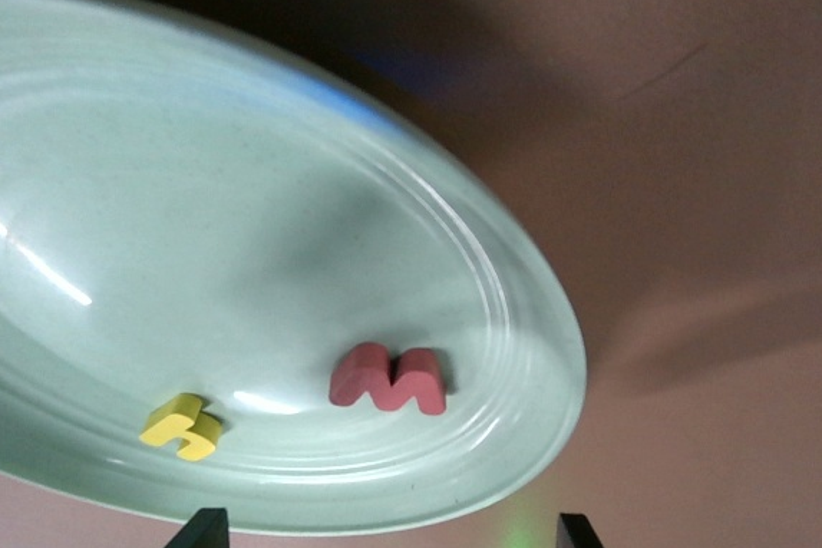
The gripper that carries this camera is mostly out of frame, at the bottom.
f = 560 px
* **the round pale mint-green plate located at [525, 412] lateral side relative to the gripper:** right
